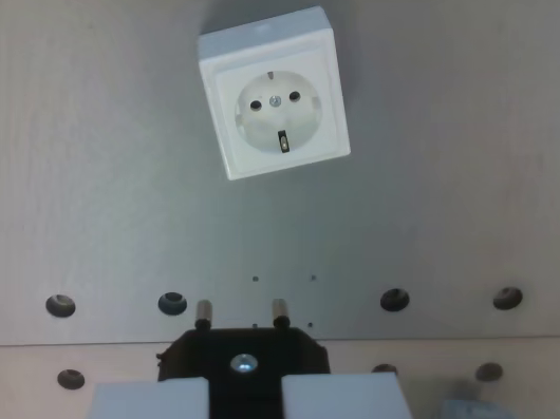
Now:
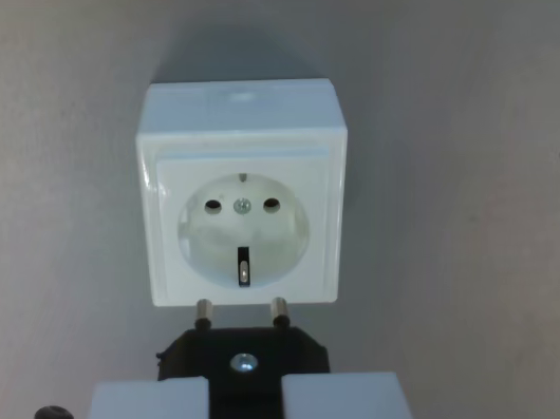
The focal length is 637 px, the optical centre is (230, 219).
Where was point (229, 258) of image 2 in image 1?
[273, 138]
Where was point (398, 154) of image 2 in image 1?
[380, 50]
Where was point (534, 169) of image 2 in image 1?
[481, 41]
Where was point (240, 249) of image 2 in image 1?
[279, 132]
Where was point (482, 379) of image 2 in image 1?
[484, 214]
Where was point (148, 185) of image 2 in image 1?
[211, 92]
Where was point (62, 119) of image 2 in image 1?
[145, 73]
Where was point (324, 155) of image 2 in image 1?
[320, 48]
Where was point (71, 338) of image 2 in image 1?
[174, 236]
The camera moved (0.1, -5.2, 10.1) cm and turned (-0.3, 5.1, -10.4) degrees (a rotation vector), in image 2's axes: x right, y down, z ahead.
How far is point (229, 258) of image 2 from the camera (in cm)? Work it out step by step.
Same point in image 1: (273, 138)
Lens distortion: small
Corrected for the turn = (273, 138) rotated by (0.3, -5.1, 10.4) degrees = (231, 139)
Disparity in y = 139 - 258 = -119 px
Pixels from centre = 139 - 219 = -80 px
Depth = (focal length × move down - pixels from centre × move ahead) / disparity = (637 × (-5.2) - (-80) × 10.1) / (-119) = (-3312.4 - (-808)) / (-119) = -2504.4 / (-119) = 21.0 cm
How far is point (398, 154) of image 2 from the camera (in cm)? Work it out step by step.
Same point in image 1: (380, 50)
Lens distortion: small
Corrected for the turn = (380, 50) rotated by (0.3, -5.1, 10.4) degrees = (349, 74)
Disparity in y = 74 - 154 = -80 px
Pixels from centre = 74 - 219 = -145 px
Depth = (focal length × move down - pixels from centre × move ahead) / disparity = (637 × (-5.2) - (-145) × 10.1) / (-80) = (-3312.4 - (-1464.5)) / (-80) = -1847.9 / (-80) = 23.1 cm
